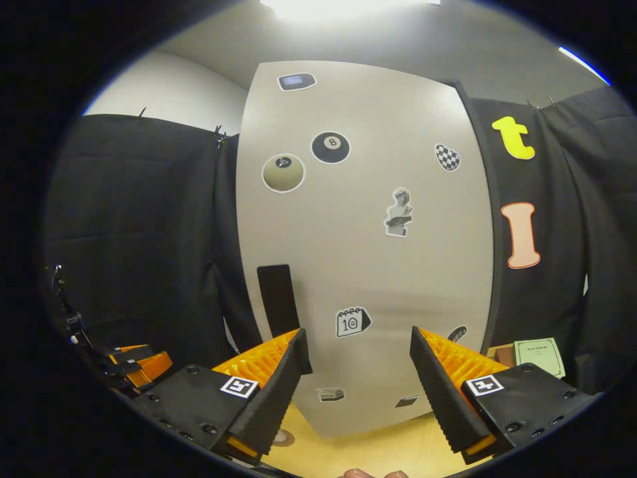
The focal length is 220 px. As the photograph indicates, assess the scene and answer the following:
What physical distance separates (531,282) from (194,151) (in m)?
1.757

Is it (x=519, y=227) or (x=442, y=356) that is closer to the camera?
(x=442, y=356)

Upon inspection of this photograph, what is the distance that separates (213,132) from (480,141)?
1316 mm

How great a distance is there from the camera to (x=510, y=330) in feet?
1.762

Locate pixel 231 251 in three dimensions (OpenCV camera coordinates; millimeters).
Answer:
(-406, 61, 933)

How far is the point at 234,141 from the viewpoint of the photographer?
100.1cm

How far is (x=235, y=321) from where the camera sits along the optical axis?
95.2 centimetres

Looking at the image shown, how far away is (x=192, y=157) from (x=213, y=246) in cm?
55.3

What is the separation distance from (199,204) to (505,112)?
1.659m

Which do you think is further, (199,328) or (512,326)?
(199,328)

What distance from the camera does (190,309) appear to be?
0.838 meters

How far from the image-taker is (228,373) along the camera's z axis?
84 mm

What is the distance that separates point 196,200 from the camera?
3.094ft

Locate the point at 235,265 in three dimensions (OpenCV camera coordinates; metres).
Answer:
(-0.387, 0.136, 0.927)

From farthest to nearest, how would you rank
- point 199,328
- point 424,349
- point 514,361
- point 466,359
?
point 199,328 > point 514,361 > point 424,349 > point 466,359

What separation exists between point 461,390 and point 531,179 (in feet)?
3.463

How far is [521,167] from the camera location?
22.07 inches

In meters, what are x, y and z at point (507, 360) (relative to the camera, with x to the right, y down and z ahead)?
(0.605, 0.473, 0.375)

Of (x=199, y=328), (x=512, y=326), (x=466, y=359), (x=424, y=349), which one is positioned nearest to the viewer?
(x=466, y=359)

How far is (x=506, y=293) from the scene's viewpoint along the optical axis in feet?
1.867

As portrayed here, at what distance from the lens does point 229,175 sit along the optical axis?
3.205 feet

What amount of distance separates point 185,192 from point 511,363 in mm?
1559

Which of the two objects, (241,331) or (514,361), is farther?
(241,331)
